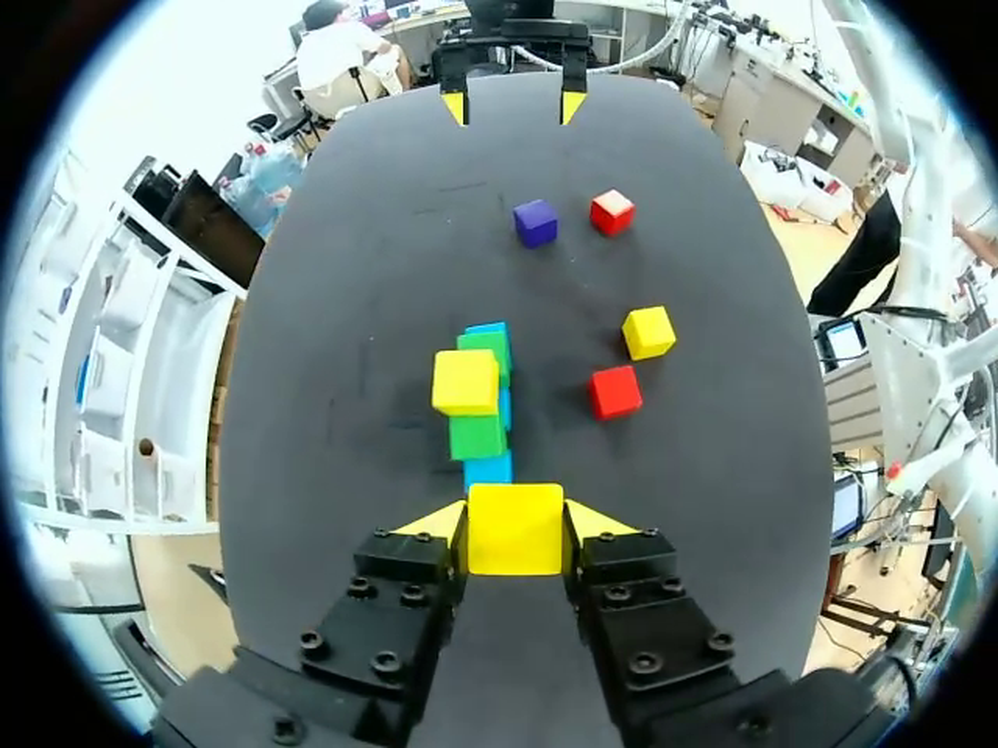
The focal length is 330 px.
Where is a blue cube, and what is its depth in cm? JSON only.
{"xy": [487, 468], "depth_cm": 21.5}
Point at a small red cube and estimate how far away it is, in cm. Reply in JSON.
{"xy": [615, 390], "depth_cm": 22.6}
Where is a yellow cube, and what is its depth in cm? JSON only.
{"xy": [515, 518], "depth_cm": 10.1}
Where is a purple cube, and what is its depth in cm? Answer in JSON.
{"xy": [535, 217], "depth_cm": 27.2}
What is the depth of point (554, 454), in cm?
24.8
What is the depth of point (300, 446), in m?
0.267
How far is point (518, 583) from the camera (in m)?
0.224
